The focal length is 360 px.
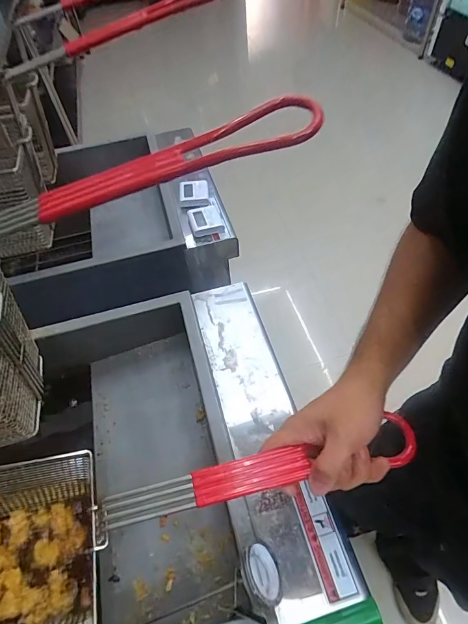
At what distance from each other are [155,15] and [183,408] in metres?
0.484

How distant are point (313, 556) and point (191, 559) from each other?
0.143m

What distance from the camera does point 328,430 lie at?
321 millimetres

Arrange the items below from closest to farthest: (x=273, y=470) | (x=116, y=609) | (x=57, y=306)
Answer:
(x=273, y=470)
(x=116, y=609)
(x=57, y=306)

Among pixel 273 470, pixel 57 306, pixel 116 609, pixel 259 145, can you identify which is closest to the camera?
pixel 259 145

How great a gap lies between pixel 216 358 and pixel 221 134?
0.287 metres

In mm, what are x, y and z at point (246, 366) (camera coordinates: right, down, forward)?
(15, 70, 468)

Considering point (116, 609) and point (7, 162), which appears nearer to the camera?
point (116, 609)

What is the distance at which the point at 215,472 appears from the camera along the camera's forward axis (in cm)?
32.8

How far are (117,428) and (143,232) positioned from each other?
29.1 centimetres

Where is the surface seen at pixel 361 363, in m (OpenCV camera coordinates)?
(0.122, 0.049, 0.349)

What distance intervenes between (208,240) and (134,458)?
35.1 cm

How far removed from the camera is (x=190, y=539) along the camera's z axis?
1.356 ft

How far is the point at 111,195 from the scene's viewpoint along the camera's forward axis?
24.9 centimetres

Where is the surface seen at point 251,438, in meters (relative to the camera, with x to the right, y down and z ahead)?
(0.019, 0.142, 0.410)

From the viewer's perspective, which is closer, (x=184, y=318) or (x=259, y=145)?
(x=259, y=145)

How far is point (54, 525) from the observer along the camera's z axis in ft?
1.497

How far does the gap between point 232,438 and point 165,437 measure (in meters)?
0.124

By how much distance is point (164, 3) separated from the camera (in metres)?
0.413

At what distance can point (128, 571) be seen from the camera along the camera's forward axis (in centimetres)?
40.9

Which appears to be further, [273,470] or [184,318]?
[184,318]

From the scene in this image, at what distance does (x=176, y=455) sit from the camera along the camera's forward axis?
1.561 feet

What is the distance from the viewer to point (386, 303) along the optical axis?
1.237 ft
